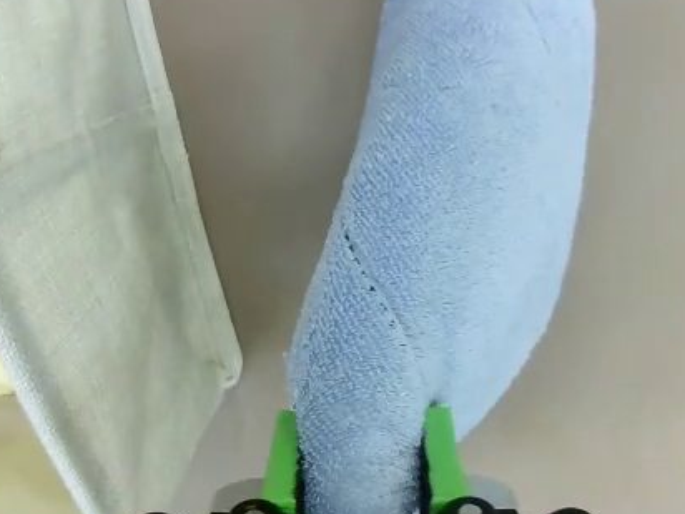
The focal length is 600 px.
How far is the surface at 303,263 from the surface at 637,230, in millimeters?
Approx. 156 millimeters
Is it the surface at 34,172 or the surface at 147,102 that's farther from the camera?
The surface at 147,102
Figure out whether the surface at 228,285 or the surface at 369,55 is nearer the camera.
The surface at 369,55
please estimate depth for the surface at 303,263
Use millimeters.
Approx. 273 millimeters
